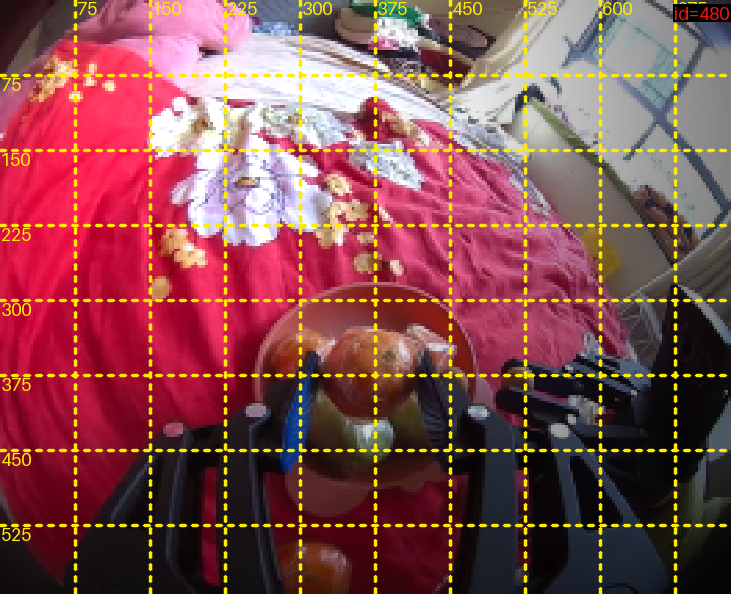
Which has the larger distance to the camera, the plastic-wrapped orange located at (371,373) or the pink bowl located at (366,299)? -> The pink bowl
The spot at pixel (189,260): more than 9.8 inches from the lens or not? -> No
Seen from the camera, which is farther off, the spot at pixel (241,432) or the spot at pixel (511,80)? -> The spot at pixel (511,80)
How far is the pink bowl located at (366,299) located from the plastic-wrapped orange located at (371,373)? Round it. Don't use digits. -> Four inches
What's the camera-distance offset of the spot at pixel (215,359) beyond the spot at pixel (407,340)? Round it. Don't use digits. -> One inch
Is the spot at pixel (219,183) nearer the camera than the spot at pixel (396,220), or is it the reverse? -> The spot at pixel (219,183)
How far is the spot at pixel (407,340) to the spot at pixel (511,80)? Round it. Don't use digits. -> Seventy inches
